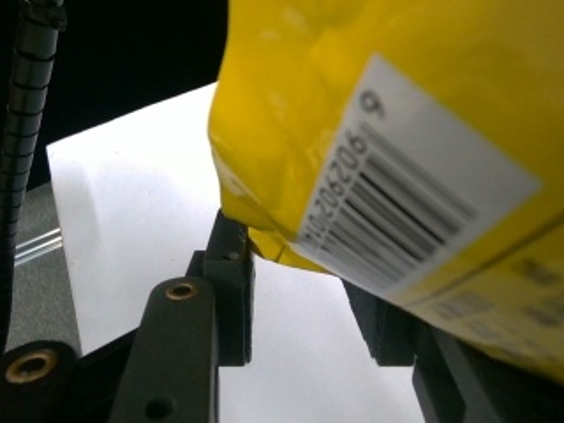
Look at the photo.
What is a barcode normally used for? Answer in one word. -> Scanning
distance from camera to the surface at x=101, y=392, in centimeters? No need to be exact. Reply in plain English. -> 6 cm.
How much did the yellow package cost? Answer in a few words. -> Can't tell from the photo.
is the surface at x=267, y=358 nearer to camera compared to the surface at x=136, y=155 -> yes
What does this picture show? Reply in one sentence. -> A black robotic gripper is at a shiny yellow package with a barcode on it, above a white sheet on a grey surface.
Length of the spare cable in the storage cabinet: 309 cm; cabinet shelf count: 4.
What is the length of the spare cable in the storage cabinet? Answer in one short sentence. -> The spare cable is 309 cm long.
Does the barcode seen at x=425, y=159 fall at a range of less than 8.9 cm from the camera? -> yes
